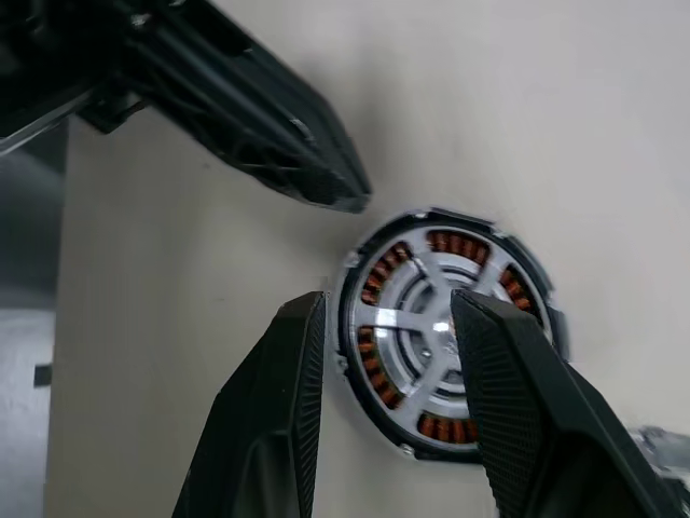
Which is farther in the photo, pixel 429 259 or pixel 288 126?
pixel 429 259

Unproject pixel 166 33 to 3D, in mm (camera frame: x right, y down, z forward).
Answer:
(-43, -56, 104)

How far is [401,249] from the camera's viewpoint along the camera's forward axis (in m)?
0.15

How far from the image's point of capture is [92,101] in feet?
0.40

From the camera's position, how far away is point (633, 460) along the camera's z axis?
56 millimetres

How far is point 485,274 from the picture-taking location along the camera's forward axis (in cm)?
15.5

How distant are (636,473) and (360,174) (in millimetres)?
94

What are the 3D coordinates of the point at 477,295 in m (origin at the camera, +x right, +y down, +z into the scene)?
(0.031, 0.008, 0.096)

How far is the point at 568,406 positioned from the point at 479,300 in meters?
0.03

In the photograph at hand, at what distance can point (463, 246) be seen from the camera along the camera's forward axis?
6.20 inches

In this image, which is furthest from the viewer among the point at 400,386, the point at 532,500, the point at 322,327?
the point at 400,386

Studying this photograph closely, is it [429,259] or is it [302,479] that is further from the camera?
[429,259]

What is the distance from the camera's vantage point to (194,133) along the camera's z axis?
0.12 meters

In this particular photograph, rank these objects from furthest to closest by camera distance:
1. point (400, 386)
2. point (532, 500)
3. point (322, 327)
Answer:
1. point (400, 386)
2. point (322, 327)
3. point (532, 500)

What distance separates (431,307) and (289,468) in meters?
0.10

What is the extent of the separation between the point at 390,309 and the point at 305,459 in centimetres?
8.5

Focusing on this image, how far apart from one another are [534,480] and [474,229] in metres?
0.11

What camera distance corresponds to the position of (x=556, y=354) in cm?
6.9

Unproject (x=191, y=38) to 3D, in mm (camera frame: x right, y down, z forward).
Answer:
(-37, -55, 106)

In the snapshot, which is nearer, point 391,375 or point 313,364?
point 313,364

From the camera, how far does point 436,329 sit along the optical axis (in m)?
0.15

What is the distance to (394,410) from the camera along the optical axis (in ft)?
0.45

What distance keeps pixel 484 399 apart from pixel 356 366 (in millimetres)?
67
